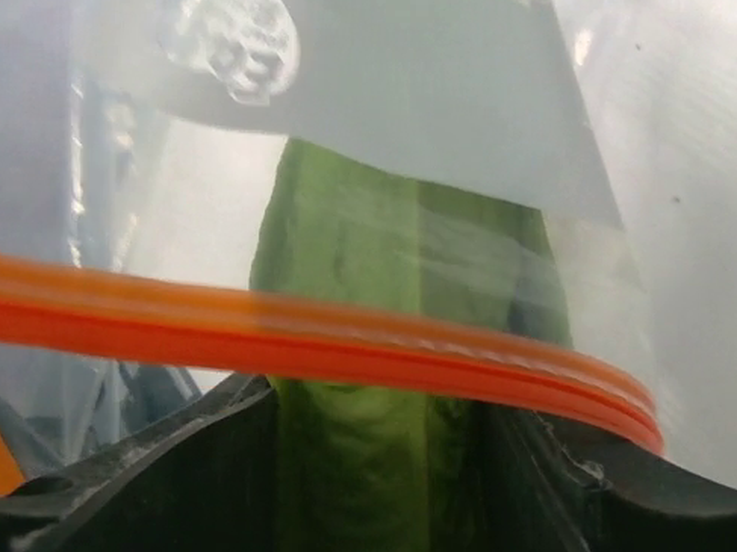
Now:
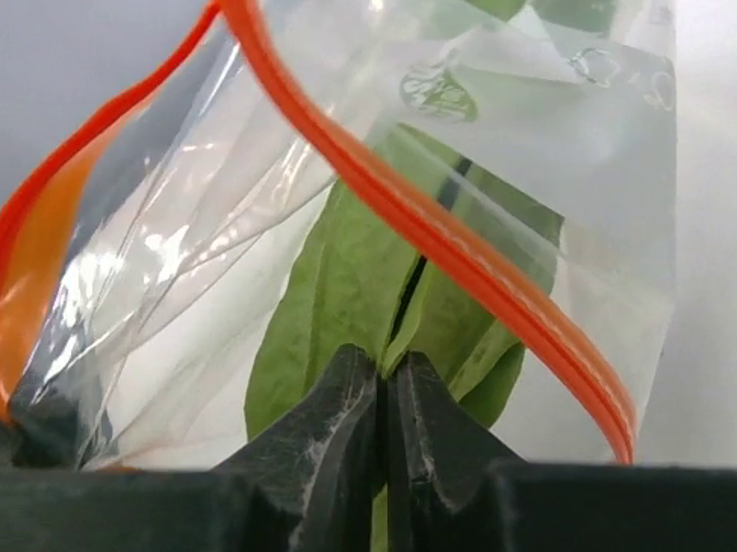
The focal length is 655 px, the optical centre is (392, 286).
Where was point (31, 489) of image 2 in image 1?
on the gripper
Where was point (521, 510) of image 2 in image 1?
on the gripper
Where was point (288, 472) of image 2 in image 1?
on the gripper
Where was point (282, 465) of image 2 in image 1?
on the gripper
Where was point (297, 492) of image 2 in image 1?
on the gripper
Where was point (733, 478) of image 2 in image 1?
on the gripper
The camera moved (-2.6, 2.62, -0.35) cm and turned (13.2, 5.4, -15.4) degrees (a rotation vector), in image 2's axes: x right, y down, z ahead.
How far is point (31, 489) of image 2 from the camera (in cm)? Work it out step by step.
Same point in image 1: it moves with the camera, so can't triangulate
Depth by eye ≈ 3.2 cm
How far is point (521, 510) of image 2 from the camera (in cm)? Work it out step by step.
Same point in image 1: it moves with the camera, so can't triangulate
Depth by eye ≈ 3.5 cm
